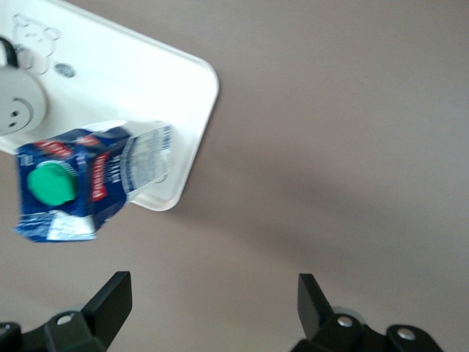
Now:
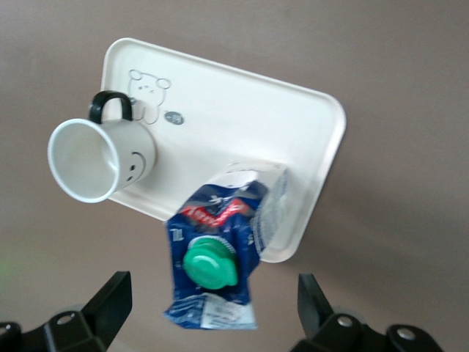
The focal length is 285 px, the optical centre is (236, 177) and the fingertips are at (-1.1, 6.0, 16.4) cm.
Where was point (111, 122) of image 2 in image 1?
out of view
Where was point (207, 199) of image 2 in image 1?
[71, 139]
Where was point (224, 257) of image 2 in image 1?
[61, 176]
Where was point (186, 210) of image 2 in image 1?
[40, 142]
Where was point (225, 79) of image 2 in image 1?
[112, 36]
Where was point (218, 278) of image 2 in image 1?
[55, 193]
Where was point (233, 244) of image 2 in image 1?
[75, 169]
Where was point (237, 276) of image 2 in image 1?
[73, 193]
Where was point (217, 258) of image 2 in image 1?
[54, 177]
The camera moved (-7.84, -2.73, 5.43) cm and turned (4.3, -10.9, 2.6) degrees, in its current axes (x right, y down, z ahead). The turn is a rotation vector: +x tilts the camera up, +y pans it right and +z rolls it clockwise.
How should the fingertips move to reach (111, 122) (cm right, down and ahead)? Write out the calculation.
Match in image 1: out of view, so can't triangulate
Estimated depth ≈ 33.3 cm
Right of the camera ≈ -14.8 cm
Down from the camera ≈ -6.4 cm
From the fingertips = (right, down, depth) - fingertips = (-14.8, -6.4, 33.3) - (-1.1, 6.0, 16.4) = (-13.7, -12.4, 16.9) cm
Between the fingers? no
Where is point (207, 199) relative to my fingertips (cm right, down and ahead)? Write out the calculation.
Match in image 1: (71, 139)
Lens distortion: small
Without the rotation = (71, 139) rotated by (-4.3, 10.9, -2.6) degrees = (137, 169)
Parallax in x = 137 - 207 = -70 px
Pixels from centre = 137 - 236 = -99 px
Depth = (focal length × move right - pixels from centre × move ahead) / parallax = (285 × (-7.84) - (-99) × 5.43) / (-70) = (-2234.4 - (-537.57)) / (-70) = -1696.83 / (-70) = 24.2 cm
Right of the camera = (x - centre x) × depth / focal length = (207 - 236) × 24.2 / 285 = -2.5 cm
Down from the camera = (y - centre y) × depth / focal length = (199 - 177) × 24.2 / 285 = 1.9 cm
From the fingertips = (right, down, depth) - fingertips = (-2.5, 1.9, 24.2) - (-1.1, 6.0, 16.4) = (-1.4, -4.1, 7.8) cm
Between the fingers? no
